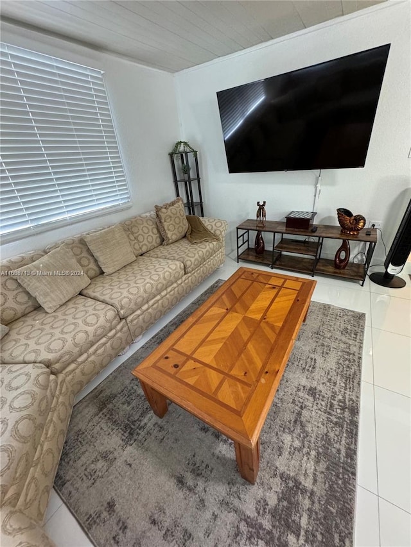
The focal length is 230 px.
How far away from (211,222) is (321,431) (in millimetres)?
2234

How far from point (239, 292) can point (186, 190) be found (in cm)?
230

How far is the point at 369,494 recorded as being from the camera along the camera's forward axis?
3.37ft

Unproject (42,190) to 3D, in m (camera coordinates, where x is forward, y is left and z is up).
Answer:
(2.05, 1.43, 0.73)

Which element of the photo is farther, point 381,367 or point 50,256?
point 50,256

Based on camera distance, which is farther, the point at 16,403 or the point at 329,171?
the point at 329,171

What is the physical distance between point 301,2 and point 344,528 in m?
3.24

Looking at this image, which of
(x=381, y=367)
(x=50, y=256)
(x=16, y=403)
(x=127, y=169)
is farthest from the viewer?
(x=127, y=169)

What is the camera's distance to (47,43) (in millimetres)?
1904

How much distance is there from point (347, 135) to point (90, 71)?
250 cm

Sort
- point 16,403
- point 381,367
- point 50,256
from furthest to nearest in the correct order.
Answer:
point 50,256, point 381,367, point 16,403

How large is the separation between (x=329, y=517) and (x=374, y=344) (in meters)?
1.17

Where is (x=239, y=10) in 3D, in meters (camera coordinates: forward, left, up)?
(1.82, -0.26, 2.05)

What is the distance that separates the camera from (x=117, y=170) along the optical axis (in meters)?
2.66

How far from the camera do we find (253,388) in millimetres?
1077

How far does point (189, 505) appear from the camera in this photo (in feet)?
3.43

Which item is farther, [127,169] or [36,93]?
[127,169]

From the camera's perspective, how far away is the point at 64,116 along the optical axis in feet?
6.93

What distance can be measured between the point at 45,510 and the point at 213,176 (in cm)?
348

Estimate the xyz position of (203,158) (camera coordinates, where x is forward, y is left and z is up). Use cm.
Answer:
(335, 3, 165)

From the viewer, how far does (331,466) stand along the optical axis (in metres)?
1.12

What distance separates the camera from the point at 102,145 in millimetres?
2459

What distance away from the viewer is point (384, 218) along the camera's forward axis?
8.05 feet
